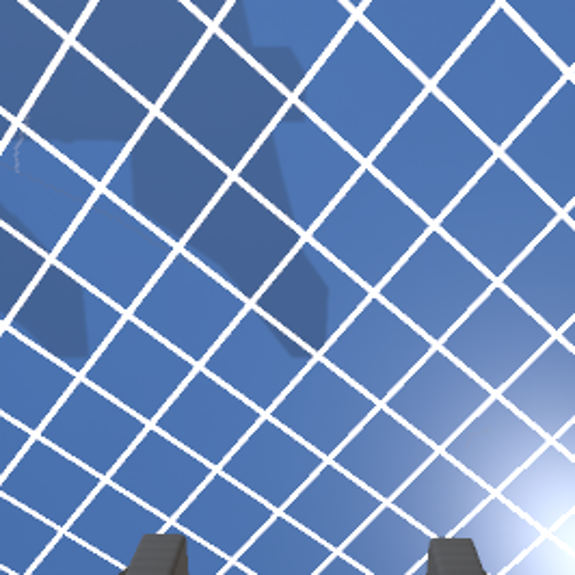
**Please report the distance between the fingertips and the surface at (552,303).
A) 5.5 centimetres
B) 8.9 centimetres**
B) 8.9 centimetres

**Need to align with the surface at (346,91): what's my horizontal and vertical correction?
A) 0.9 centimetres right, 9.5 centimetres down
B) 0.9 centimetres right, 9.5 centimetres up**
B) 0.9 centimetres right, 9.5 centimetres up

**How far must the end effector move forward until its tips are level with the surface at (346,91)?
A) 2.2 centimetres
B) 4.4 centimetres
C) 8.7 centimetres
D) 17.6 centimetres**
B) 4.4 centimetres

